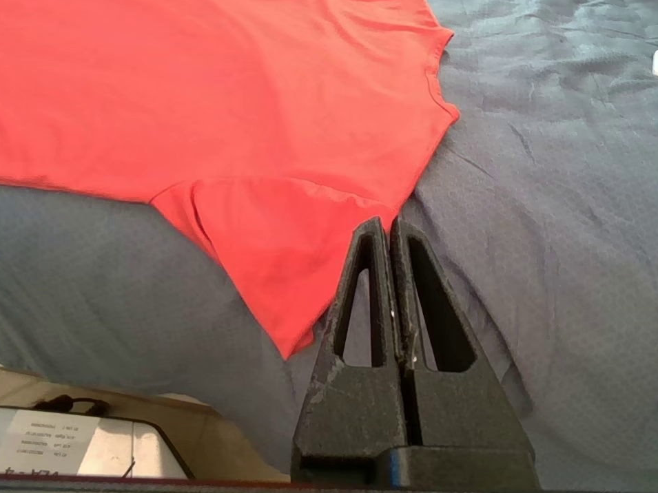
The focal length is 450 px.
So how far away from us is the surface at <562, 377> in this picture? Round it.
Approximately 26 centimeters
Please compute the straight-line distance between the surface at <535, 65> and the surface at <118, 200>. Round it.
Approximately 40 centimeters
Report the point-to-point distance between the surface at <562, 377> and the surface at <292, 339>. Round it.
Approximately 17 centimeters
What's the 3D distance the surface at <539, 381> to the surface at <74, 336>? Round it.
Approximately 34 centimeters
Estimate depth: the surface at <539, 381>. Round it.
Approximately 26 centimeters
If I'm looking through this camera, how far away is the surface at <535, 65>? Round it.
Approximately 43 centimeters
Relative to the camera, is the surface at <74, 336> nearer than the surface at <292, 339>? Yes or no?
No
